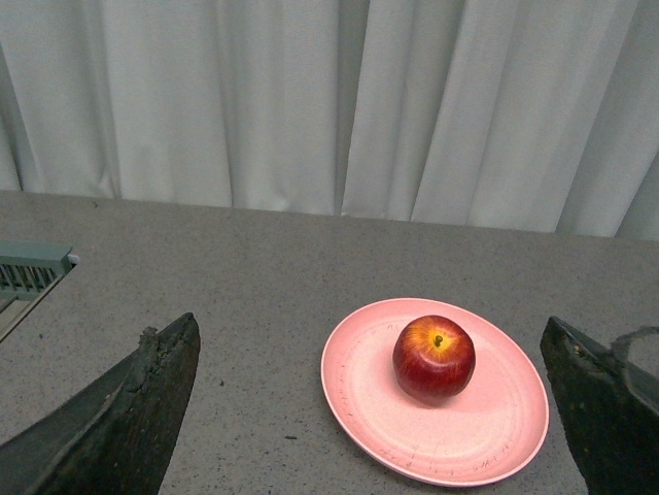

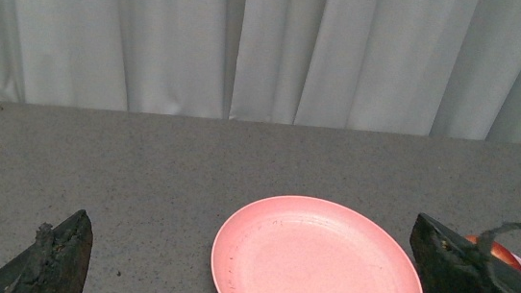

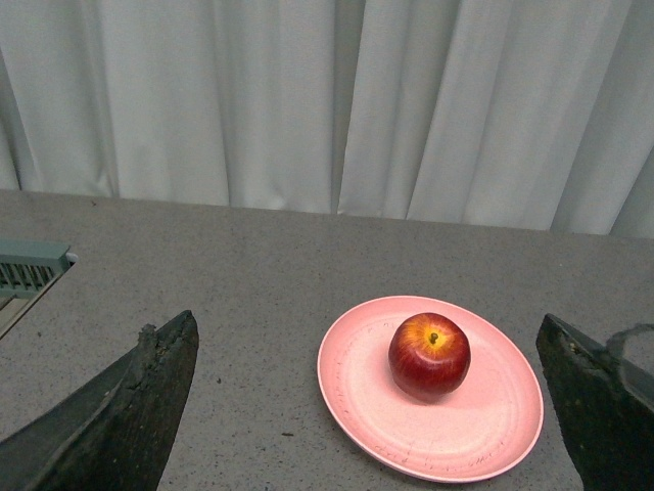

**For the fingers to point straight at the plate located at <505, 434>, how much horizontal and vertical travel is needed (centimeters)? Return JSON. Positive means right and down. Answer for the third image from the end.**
{"right_cm": 15.6, "down_cm": 27.3}

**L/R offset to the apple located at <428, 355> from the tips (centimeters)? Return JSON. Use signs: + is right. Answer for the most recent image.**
{"right_cm": 8.5}

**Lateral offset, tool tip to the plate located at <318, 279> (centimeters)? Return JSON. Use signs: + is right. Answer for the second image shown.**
{"right_cm": 10.9}

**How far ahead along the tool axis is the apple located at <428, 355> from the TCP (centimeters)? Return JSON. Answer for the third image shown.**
{"result_cm": 20.1}

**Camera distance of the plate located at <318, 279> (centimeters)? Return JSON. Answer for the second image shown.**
{"result_cm": 42.9}

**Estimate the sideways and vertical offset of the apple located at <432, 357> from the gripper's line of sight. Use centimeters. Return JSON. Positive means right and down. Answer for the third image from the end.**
{"right_cm": 8.6, "down_cm": 20.6}

